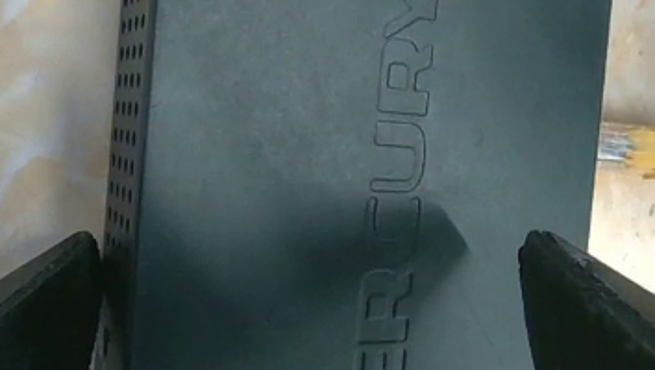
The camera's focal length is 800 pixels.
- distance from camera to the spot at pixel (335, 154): 14.3 centimetres
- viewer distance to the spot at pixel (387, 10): 14.5 centimetres
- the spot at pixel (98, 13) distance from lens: 14.9 centimetres
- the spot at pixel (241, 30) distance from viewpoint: 13.3 centimetres
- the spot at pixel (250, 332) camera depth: 13.8 centimetres
